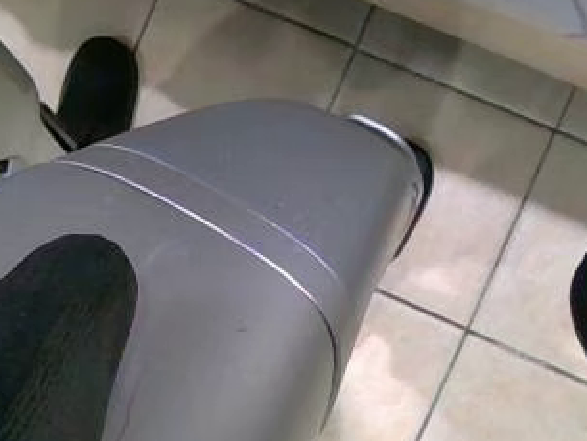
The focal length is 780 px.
Using depth, how far is the surface at column 330, row 96 from the tiled floor seen at column 501, row 417, in centimeters? Leave out the unit.
32.3
How far away from the viewer does the surface at column 457, row 146 sit, in centimeters? Leave out the unit.
67.4
Depth of the surface at column 568, row 96 from the viewer, in centimeters? Leave out the unit.
65.5
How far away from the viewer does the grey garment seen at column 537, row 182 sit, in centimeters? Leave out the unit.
not in this picture
